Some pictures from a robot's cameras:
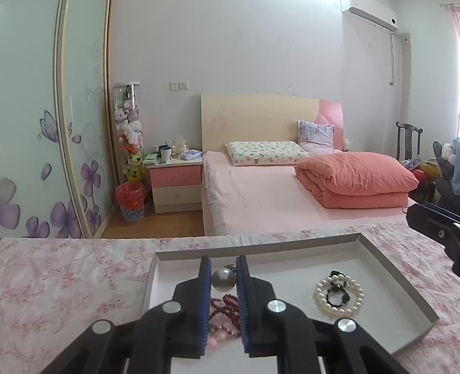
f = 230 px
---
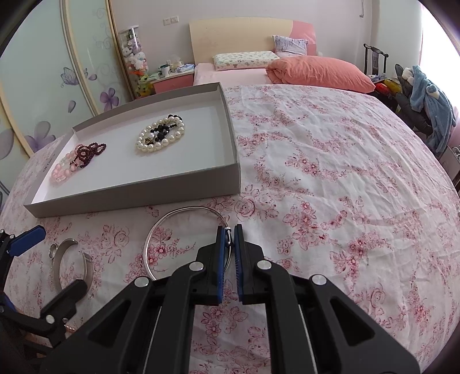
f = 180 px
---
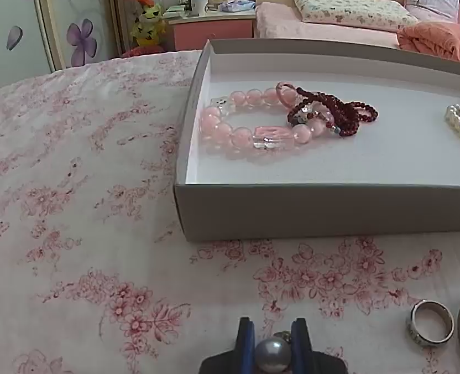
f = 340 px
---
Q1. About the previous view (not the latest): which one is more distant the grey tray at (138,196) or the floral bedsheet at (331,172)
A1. I think the floral bedsheet.

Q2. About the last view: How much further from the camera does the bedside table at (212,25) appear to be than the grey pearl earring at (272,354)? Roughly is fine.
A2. Roughly 5 ft farther from the camera.

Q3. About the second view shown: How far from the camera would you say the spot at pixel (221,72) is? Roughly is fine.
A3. The depth is 4 ft.

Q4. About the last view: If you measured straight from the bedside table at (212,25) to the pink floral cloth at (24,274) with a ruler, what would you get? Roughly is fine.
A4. I get 6 ft.

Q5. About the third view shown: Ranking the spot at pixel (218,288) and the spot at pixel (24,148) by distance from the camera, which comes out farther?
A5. The spot at pixel (24,148).

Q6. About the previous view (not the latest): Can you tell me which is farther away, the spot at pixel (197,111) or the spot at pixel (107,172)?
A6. That's the spot at pixel (197,111).

